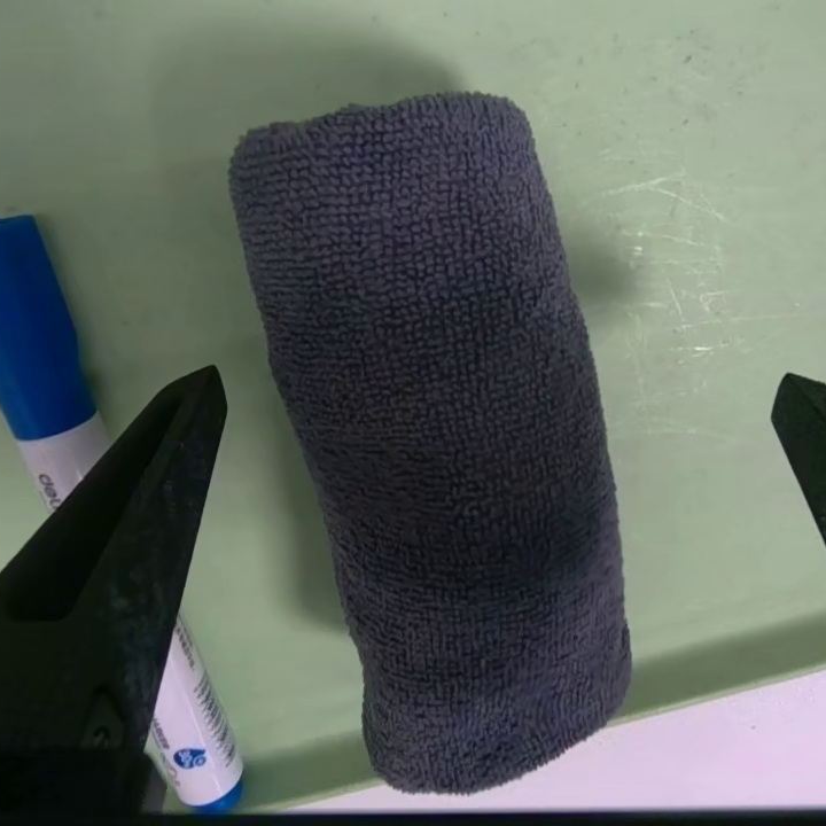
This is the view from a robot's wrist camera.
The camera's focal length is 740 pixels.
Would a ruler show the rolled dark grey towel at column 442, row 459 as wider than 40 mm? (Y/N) Y
